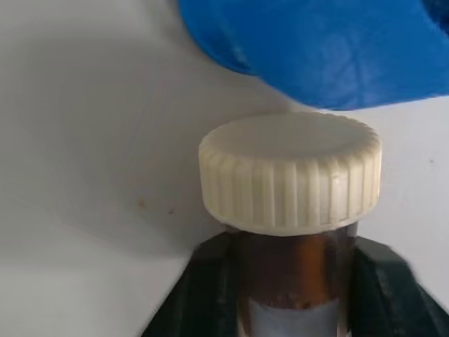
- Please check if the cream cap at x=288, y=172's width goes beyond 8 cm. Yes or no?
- No
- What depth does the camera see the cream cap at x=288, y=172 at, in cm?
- Roughly 6.9 cm
